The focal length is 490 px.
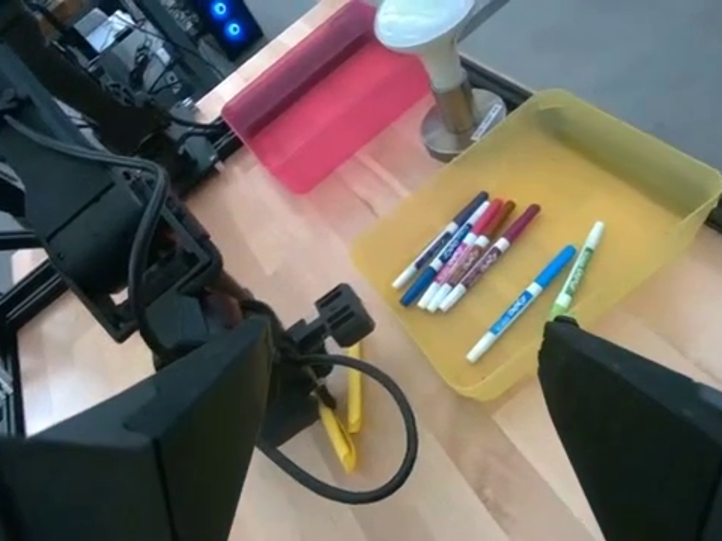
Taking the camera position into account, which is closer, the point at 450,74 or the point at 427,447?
the point at 427,447

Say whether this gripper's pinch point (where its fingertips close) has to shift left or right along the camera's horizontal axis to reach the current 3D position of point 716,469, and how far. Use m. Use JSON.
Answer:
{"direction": "right", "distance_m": 0.035}

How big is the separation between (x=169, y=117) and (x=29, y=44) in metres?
0.28

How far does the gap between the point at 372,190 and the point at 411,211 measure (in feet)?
0.38

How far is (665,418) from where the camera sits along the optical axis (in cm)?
6.8

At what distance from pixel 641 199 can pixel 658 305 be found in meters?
0.11

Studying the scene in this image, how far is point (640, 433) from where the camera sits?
0.241 ft

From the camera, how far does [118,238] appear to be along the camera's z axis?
11.51 inches

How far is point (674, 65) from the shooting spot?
1.56 meters

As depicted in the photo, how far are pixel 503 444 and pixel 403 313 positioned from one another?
0.496 feet

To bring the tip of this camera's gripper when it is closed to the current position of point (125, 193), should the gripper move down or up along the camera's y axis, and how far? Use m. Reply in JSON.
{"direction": "up", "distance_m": 0.066}

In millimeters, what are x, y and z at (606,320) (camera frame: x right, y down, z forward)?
(202, 41, 401)

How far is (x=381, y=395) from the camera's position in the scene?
44.7 centimetres

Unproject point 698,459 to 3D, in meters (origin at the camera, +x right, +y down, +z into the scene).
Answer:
(0.044, 0.024, 0.063)

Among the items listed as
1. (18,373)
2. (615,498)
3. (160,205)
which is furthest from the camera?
(18,373)

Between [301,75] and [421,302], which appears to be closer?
[421,302]

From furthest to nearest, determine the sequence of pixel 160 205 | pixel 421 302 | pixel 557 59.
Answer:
pixel 557 59
pixel 421 302
pixel 160 205

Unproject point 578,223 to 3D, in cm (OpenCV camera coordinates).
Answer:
(20.3, -4.4, 45.4)

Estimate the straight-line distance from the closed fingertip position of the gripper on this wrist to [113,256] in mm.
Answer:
247

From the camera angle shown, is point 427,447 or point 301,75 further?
point 301,75

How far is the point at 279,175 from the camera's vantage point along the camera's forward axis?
58.9 cm

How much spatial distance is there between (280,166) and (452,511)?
410 mm

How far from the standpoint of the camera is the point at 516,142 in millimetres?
490

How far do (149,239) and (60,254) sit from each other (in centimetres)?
5.5

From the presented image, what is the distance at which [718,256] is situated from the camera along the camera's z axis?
0.39 metres

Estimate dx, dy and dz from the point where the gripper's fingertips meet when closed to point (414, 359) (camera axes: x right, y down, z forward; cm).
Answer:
(4.1, 6.5, 34.3)

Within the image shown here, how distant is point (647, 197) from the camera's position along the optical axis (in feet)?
1.43
